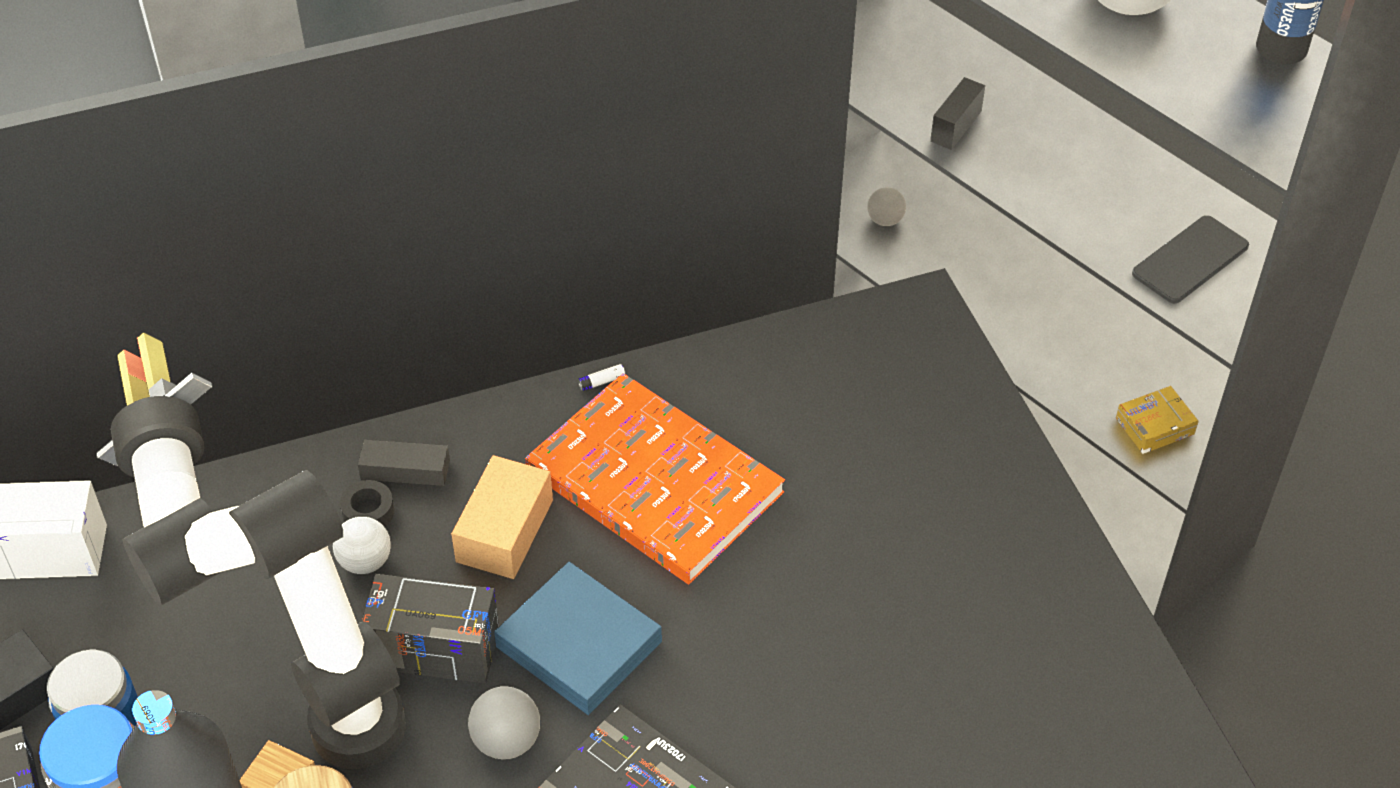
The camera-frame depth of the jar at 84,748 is 174 cm.
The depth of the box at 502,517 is 201 cm.
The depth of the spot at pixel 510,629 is 195 cm.
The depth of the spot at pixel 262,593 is 201 cm.
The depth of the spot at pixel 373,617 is 191 cm.
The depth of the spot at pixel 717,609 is 200 cm.
